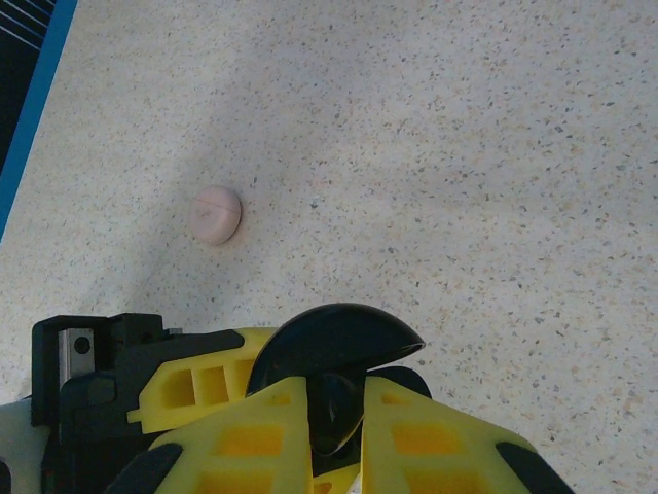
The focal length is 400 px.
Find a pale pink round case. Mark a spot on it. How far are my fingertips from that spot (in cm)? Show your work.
Where the fingertips would meet: at (336, 400), depth ≈ 9.3 cm
Pale pink round case: at (216, 215), depth ≈ 32.3 cm
Ahead = object depth - fingertip depth = 32.3 - 9.3 = 23.0 cm
Right of the fingertips ≈ -9.3 cm
Down from the fingertips ≈ -6.3 cm
Distance = sqrt(ahead^2 + right^2 + down^2) = sqrt(23.0^2 + (-9.3)^2 + (-6.3)^2) = 25.6 cm
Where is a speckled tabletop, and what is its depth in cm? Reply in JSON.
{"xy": [463, 154], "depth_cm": 26.1}
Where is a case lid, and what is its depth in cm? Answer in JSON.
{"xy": [334, 334], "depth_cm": 9.9}
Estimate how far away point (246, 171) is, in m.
0.344
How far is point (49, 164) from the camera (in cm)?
49.9
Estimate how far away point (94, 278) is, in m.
0.410
